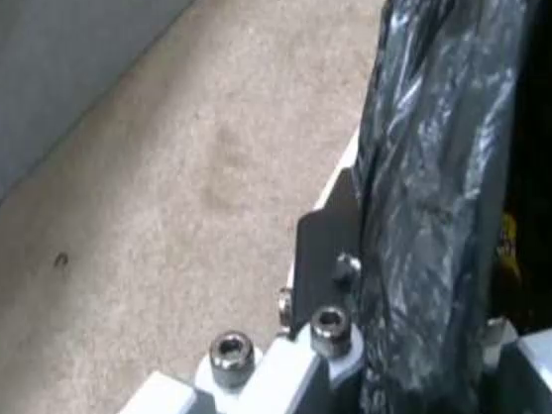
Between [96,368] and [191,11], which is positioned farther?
[191,11]

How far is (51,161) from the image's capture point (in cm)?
62.6

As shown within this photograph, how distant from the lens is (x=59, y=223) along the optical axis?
1.893 ft

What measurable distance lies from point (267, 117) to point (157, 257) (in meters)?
0.169

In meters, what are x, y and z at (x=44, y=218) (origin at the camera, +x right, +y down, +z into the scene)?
(-0.272, 0.010, 0.587)

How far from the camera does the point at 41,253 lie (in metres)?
0.565

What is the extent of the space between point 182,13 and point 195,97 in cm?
13.5

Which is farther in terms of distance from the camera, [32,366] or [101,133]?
[101,133]

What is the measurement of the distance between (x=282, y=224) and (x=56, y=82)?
0.314 m

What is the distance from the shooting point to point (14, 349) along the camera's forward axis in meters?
0.517

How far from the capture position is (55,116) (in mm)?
613

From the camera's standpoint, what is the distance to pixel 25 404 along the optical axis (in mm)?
484

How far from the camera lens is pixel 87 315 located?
1.665ft

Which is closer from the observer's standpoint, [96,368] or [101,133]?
[96,368]

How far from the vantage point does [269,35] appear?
0.627 meters

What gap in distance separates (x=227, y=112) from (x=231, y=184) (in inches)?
3.34

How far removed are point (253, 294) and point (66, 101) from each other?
1.068 feet

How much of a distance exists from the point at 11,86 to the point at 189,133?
198mm

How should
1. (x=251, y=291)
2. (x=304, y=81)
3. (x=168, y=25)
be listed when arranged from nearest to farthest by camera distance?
(x=251, y=291) → (x=304, y=81) → (x=168, y=25)

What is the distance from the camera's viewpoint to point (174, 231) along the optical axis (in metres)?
0.524

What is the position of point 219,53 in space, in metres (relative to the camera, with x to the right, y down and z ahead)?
(-0.072, -0.149, 0.636)

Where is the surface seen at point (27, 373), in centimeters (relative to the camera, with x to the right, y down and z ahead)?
(-24.8, 12.6, 49.8)

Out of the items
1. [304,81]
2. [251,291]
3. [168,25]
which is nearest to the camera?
[251,291]
